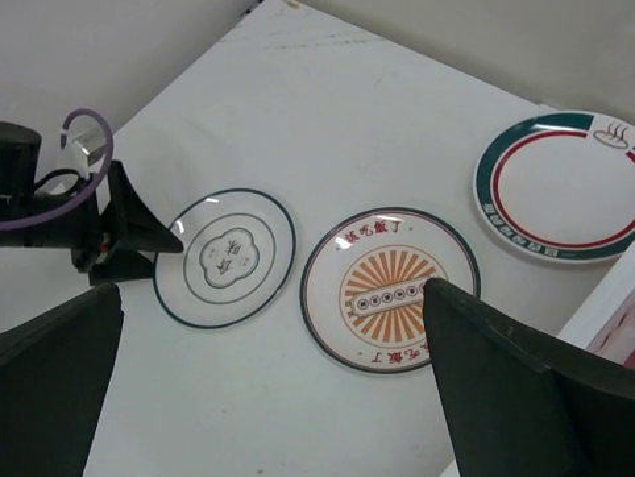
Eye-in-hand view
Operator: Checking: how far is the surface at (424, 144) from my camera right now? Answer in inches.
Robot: 24
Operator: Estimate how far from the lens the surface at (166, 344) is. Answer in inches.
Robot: 23
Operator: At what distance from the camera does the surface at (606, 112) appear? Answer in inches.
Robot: 22
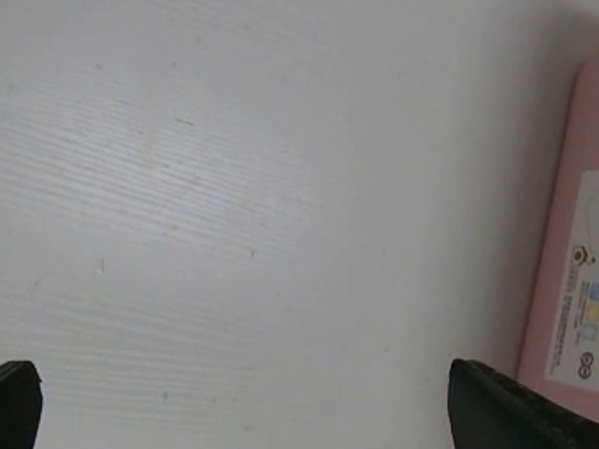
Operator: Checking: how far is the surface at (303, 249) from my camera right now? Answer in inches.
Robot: 16
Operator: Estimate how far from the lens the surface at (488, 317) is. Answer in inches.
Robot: 20
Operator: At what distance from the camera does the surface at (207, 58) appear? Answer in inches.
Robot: 15
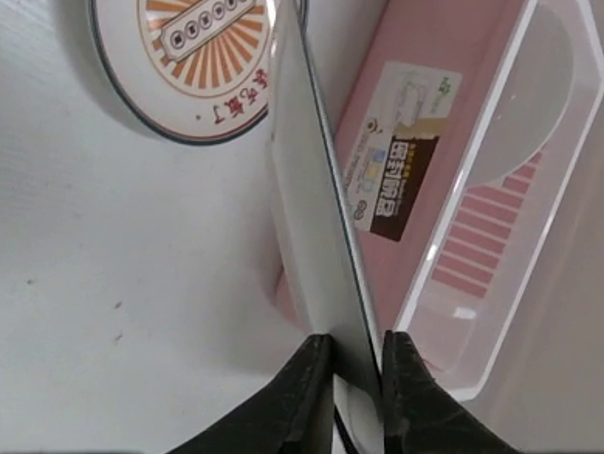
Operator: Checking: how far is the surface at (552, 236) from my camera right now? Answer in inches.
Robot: 35
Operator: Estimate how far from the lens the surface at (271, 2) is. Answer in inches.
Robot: 18
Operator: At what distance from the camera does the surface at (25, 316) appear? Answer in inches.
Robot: 16
